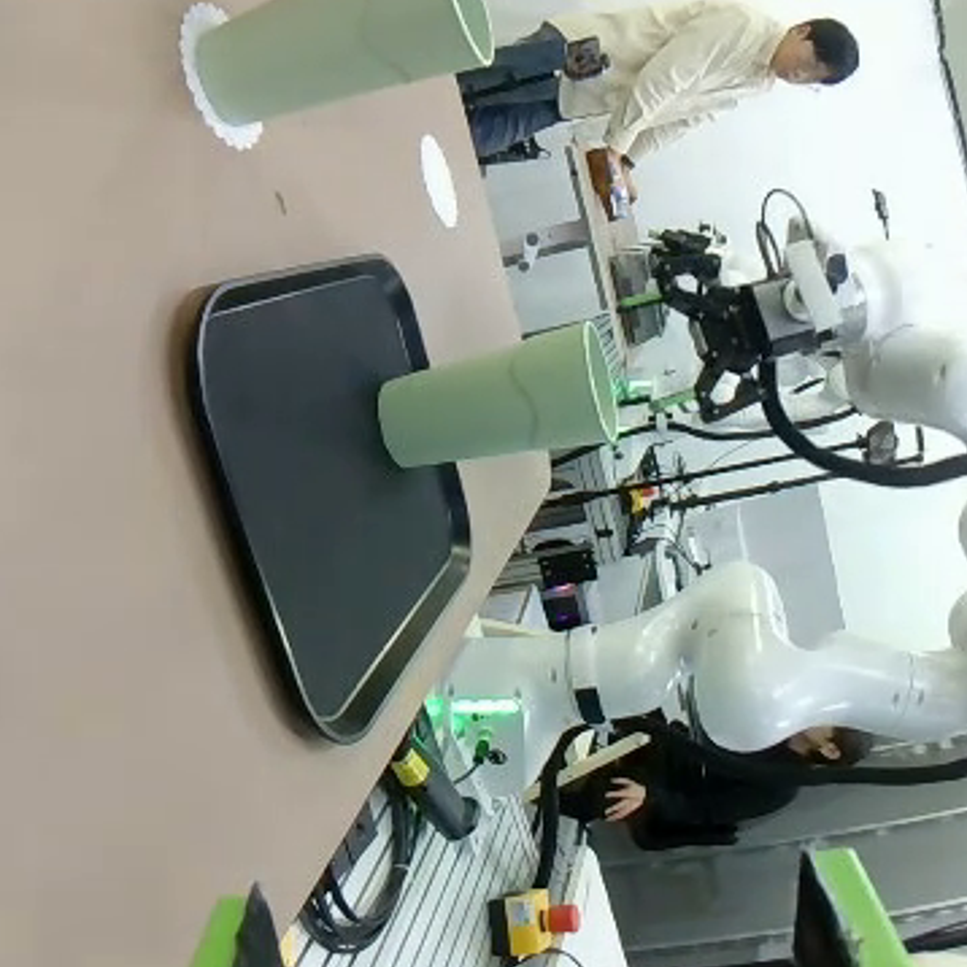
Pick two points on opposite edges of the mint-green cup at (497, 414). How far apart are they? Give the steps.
Real size ≈ 6.7 cm
Edges: (489, 356), (503, 452)
Size in pixels = √((503 - 489)² + (452 - 356)²) = 97 px
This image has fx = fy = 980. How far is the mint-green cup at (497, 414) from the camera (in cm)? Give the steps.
Depth = focal length × real size / size in pixels = 980 × 6.7 / 97 = 67.7 cm
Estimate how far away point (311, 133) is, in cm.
64.1
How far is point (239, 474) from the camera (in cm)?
48.6
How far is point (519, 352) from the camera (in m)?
0.655
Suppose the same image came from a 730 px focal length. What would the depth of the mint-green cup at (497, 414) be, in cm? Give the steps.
Depth = focal length × real size / size in pixels = 730 × 6.7 / 97 = 50.4 cm
